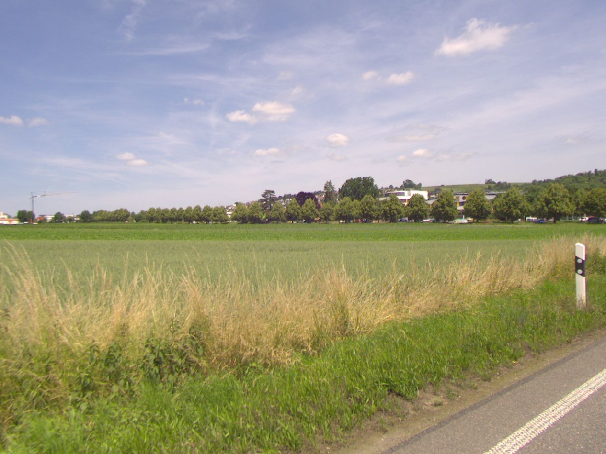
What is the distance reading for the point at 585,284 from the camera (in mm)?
8849

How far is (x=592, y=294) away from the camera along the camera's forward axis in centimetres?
795

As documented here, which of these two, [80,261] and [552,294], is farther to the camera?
[80,261]

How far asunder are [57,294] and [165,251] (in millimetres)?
11214

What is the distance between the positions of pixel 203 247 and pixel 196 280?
1183 cm

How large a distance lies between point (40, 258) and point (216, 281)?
939 cm

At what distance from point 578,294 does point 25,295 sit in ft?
29.5

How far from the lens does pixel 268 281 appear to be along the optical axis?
1030 centimetres

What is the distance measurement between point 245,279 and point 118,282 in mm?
2696

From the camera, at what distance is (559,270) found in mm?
9962

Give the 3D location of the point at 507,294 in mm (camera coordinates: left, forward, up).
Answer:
(-3468, 8453, -1107)

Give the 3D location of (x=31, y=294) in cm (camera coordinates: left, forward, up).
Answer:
(496, 838, -119)

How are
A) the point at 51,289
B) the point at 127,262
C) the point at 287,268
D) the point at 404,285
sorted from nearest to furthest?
1. the point at 51,289
2. the point at 404,285
3. the point at 287,268
4. the point at 127,262

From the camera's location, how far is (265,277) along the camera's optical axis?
36.5 ft

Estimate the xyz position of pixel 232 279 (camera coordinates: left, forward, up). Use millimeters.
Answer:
(1570, 10355, -1113)

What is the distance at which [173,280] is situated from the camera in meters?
10.5

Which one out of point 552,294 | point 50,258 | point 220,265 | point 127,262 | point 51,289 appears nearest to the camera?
point 552,294

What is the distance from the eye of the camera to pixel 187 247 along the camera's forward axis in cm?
2133

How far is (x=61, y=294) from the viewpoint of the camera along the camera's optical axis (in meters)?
8.10

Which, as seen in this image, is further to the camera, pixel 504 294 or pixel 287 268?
pixel 287 268

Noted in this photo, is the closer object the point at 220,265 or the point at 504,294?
the point at 504,294

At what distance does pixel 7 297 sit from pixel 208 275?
4412mm

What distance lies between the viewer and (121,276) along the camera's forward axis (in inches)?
435
